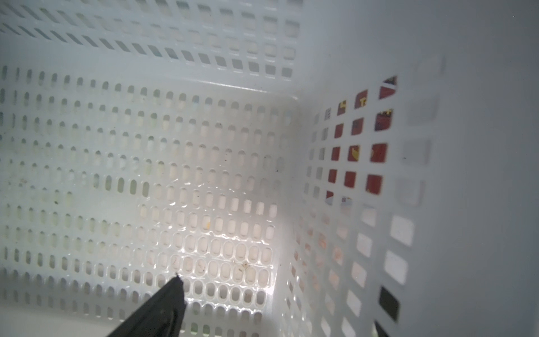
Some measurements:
[request] How much should the claw move across and up or down to aim at the white perforated basket @ x=289, y=151? Measure in millimetres.
[reply] 13 millimetres to the right; 35 millimetres up.
[request] what's the forward distance to the white perforated basket @ x=289, y=151 from the fingertips along the tool axis
Measure in millimetres.
[reply] 81 millimetres.
